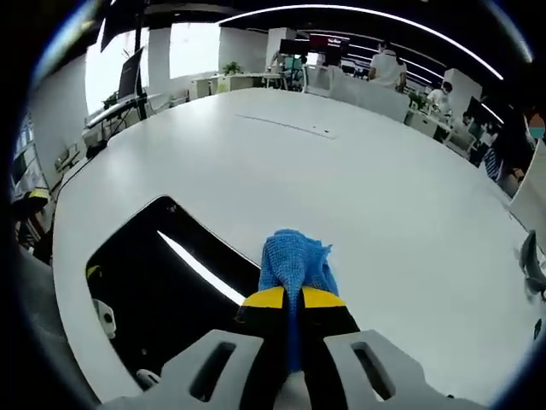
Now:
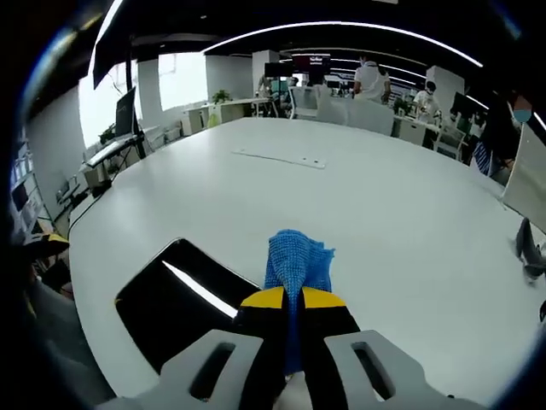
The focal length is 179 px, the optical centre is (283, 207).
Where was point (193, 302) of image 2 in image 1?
[170, 272]
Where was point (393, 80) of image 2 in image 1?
[409, 75]
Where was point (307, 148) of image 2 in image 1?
[317, 120]
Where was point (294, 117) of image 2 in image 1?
[305, 92]
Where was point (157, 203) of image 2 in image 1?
[150, 162]
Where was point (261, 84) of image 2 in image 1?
[274, 59]
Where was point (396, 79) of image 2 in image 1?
[412, 74]
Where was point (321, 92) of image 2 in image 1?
[335, 73]
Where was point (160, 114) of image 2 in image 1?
[167, 82]
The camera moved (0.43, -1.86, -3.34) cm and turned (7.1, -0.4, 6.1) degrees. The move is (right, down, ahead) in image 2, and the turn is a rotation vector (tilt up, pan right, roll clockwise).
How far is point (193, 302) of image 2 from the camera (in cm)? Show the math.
Match in image 1: (170, 272)
Lens distortion: too large to triangulate
Depth ≈ 15.9 cm
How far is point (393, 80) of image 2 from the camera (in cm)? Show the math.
Match in image 1: (409, 75)
Lens distortion: too large to triangulate
Depth ≈ 399.1 cm
